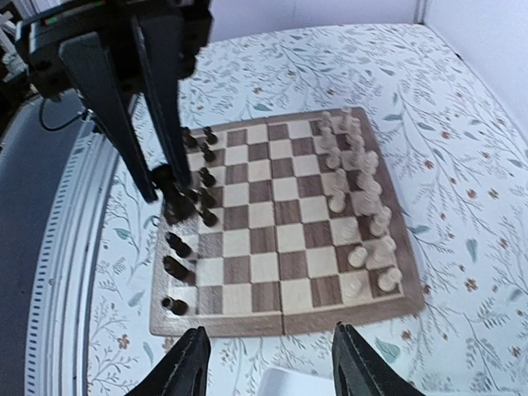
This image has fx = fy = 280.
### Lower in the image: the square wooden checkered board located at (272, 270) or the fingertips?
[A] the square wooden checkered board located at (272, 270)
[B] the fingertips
[B]

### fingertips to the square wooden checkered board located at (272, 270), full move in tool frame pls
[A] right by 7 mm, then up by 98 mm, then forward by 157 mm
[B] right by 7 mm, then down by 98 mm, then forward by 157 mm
[B]

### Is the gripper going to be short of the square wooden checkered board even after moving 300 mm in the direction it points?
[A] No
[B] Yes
[A]

